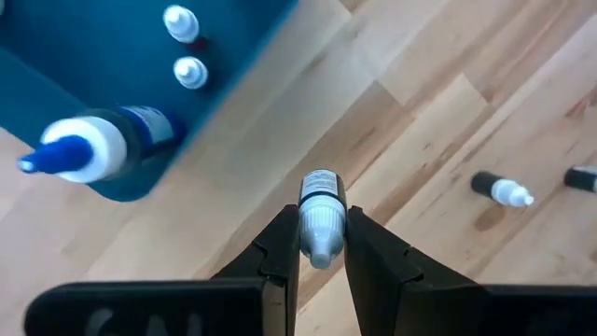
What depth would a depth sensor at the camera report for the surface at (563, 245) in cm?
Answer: 27.0 centimetres
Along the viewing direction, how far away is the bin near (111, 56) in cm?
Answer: 20.3 centimetres
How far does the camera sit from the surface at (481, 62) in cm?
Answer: 22.9 centimetres
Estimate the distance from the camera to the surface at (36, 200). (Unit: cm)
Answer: 22.0 centimetres
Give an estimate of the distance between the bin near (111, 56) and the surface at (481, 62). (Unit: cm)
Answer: 26.8 centimetres
